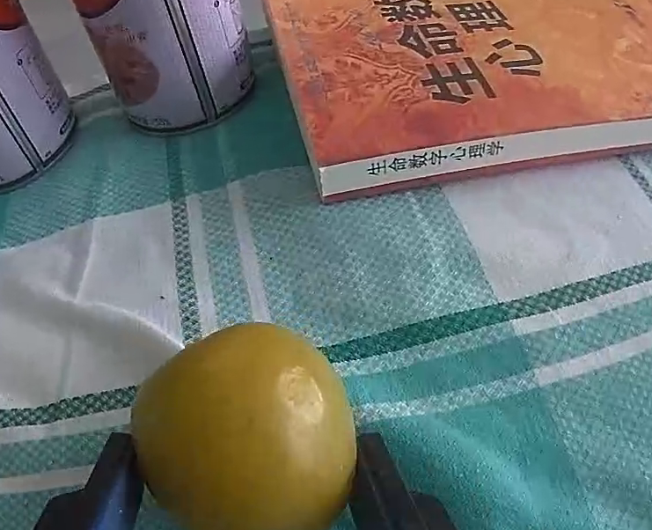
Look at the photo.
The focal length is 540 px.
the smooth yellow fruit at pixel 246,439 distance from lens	95 mm
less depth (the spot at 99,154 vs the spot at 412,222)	The spot at 412,222
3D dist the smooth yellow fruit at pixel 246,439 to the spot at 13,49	185 mm
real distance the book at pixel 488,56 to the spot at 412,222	76 mm
